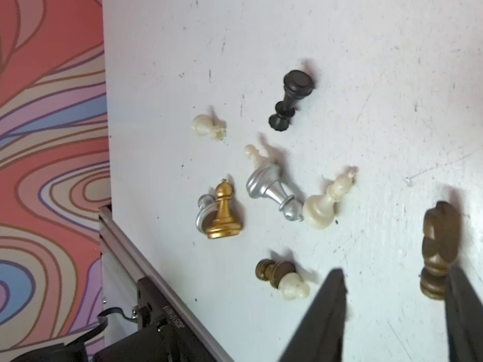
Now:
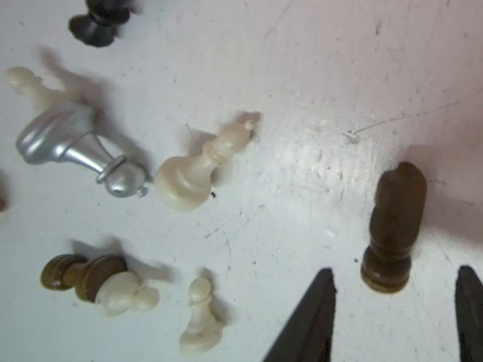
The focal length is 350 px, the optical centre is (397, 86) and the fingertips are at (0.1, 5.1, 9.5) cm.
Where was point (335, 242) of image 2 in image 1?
[405, 260]
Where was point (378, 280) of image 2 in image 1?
[433, 291]
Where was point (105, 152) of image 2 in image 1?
[284, 192]
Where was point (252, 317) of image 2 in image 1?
[361, 316]
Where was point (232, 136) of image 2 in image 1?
[342, 182]
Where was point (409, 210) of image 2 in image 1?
[449, 237]
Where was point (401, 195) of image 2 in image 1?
[441, 225]
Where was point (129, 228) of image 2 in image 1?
[296, 243]
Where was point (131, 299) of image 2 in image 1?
[295, 290]
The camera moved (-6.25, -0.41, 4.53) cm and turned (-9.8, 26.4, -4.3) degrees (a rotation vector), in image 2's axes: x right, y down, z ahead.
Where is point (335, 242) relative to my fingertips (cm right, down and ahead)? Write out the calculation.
Same point in image 1: (405, 260)
Lens distortion: small
Corrected for the turn = (405, 260) rotated by (9.8, -26.4, 4.3) degrees = (226, 198)
Shift in x = 226 − 335 = -109 px
Pixels from centre = 226 − 397 = -171 px
Depth = (focal length × move right − pixels from centre × move ahead) / shift = (350 × (-6.25) − (-171) × 4.53) / (-109) = (-2187.5 − (-774.63)) / (-109) = -1412.87 / (-109) = 13.0 cm
Right of the camera ≈ -2.3 cm
Down from the camera ≈ 5.4 cm
From the fingertips = (right, down, depth) − fingertips = (-2.3, 5.4, 13.0) − (0.1, 5.1, 9.5) = (-2.4, 0.3, 3.5) cm
Between the fingers? no
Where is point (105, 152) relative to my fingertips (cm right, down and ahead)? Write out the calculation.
Same point in image 1: (284, 192)
Lens distortion: small
Corrected for the turn = (284, 192) rotated by (9.8, -26.4, 4.3) degrees = (58, 133)
Shift in x = 58 − 105 = -47 px
Pixels from centre = 58 − 397 = -339 px
Depth = (focal length × move right − pixels from centre × move ahead) / shift = (350 × (-6.25) − (-339) × 4.53) / (-47) = (-2187.5 − (-1535.67)) / (-47) = -651.83 / (-47) = 13.9 cm
Right of the camera ≈ -11.6 cm
Down from the camera ≈ 2.4 cm
From the fingertips = (right, down, depth) − fingertips = (-11.6, 2.4, 13.9) − (0.1, 5.1, 9.5) = (-11.7, -2.7, 4.4) cm
Between the fingers? no
